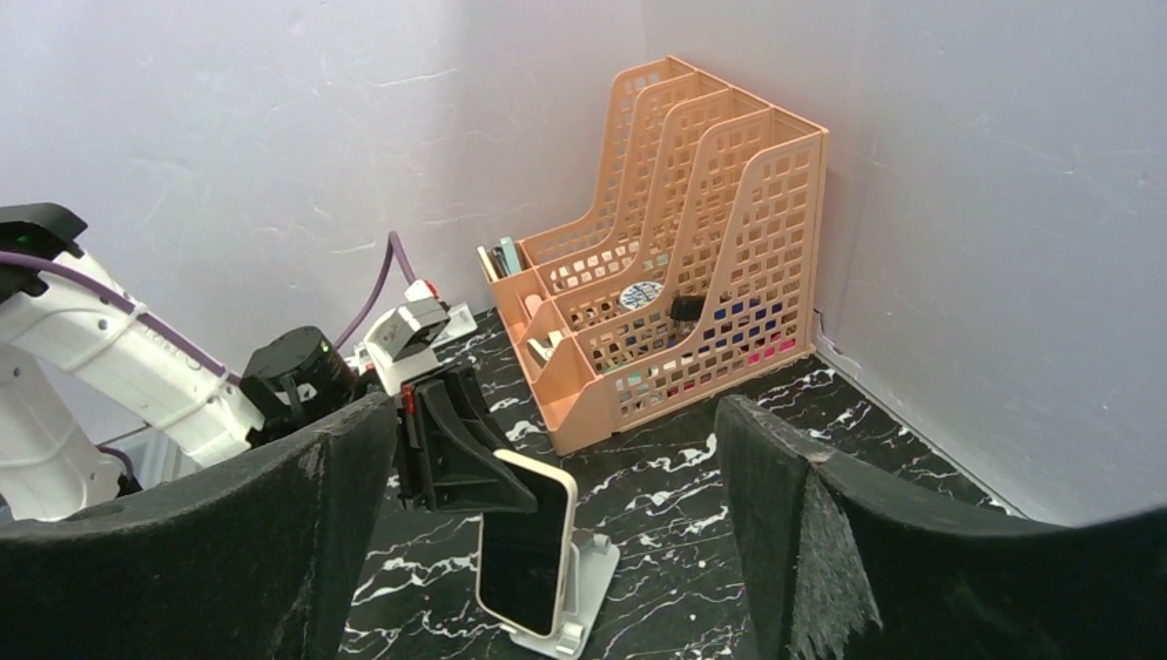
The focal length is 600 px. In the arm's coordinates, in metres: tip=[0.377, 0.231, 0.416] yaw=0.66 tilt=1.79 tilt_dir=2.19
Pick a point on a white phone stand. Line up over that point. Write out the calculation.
White phone stand: at (593, 560)
Spot straight below the gripper: below the picture
Gap right in the picture ≈ -0.047 m
Gap up in the picture ≈ 0.204 m
Picture right, in the arm's axes = (cos(yaw), sin(yaw)) = (cos(0.66), sin(0.66)) = (0.790, 0.613)
Picture up, in the arm's axes = (-sin(yaw), cos(yaw)) = (-0.613, 0.790)
Move = gap right × picture right + gap up × picture up = -0.047 × (0.790, 0.613) + 0.204 × (-0.613, 0.790) = (-0.162, 0.132) m
Goal = tip + move = (0.377, 0.231) + (-0.162, 0.132) = (0.215, 0.363) m
Length of the move = √((-0.162)² + 0.132²) = 0.209 m
Lined up before the move (within 0.02 m)? 0.209 ≥ 0.02, so no
